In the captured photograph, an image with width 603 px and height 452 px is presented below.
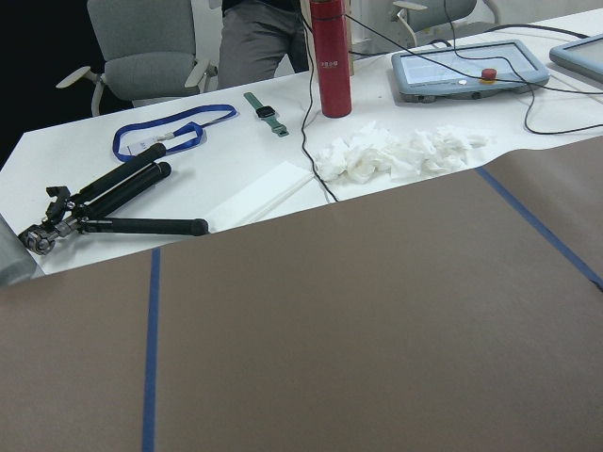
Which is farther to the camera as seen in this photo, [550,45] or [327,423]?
[550,45]

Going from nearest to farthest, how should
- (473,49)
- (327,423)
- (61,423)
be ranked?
(327,423) → (61,423) → (473,49)

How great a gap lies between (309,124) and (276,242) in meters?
0.483

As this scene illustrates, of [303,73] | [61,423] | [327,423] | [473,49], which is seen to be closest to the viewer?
[327,423]

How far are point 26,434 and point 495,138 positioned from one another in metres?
0.777

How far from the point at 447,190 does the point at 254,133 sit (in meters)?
0.505

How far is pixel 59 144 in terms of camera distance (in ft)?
3.273

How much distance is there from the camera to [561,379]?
1.081ft

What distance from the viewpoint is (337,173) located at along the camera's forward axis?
2.425ft

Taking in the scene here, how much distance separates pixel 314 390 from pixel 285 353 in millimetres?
44

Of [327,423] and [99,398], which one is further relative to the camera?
[99,398]

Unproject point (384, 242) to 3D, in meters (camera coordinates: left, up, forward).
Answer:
(-0.088, -0.015, 0.468)

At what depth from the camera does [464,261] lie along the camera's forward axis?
1.417 ft

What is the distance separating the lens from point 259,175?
2.593 feet

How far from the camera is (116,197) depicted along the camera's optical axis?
2.429ft

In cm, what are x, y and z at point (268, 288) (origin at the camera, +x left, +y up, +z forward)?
(3.3, -6.1, 44.0)

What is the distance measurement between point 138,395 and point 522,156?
49.9 cm

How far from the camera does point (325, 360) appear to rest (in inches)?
14.55

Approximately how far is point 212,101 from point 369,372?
872mm

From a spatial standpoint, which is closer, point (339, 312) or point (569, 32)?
point (339, 312)

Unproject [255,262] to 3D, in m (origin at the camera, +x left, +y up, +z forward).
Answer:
(0.050, -0.036, 0.471)

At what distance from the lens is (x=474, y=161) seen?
0.735 m

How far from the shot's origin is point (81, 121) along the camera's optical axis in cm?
107.8
